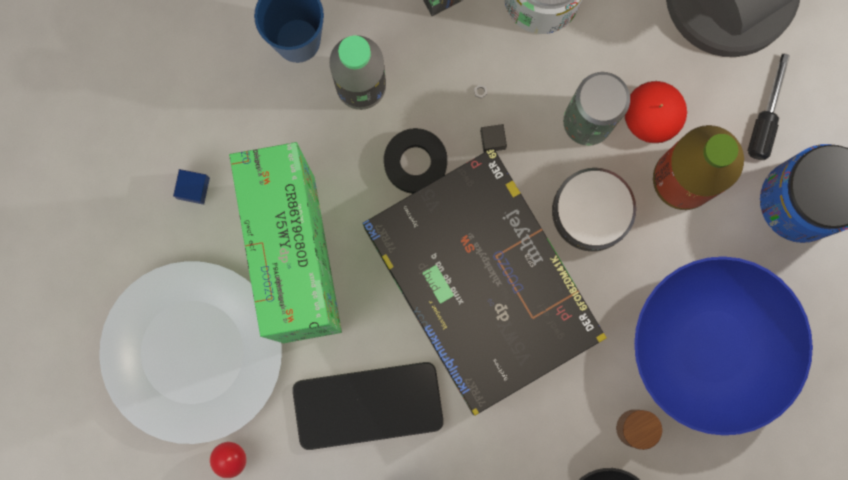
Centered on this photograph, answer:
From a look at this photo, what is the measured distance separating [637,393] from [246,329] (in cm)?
41.2

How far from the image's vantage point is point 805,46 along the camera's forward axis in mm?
1590

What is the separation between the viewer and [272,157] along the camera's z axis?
1.341 meters

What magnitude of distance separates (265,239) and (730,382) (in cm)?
53.0

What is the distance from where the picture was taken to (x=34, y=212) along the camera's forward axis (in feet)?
5.151

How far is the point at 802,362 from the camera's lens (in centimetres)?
151.6

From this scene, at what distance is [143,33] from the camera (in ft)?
5.212

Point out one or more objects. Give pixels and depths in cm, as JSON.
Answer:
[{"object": "can", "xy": [594, 209], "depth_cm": 153.7}, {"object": "jar", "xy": [808, 194], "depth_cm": 145.0}]

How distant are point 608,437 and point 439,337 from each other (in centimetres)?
21.4

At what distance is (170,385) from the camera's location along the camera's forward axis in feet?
5.083

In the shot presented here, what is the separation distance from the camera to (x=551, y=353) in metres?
1.491

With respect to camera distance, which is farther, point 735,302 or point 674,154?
point 735,302

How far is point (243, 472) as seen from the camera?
1.545 metres

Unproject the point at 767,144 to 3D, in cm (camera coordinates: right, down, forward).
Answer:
(35.8, -9.9, 155.6)

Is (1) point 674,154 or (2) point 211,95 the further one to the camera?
(2) point 211,95

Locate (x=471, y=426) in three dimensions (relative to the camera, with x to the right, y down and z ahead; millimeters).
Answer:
(49, 194, 1551)

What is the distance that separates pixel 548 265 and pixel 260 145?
0.332m
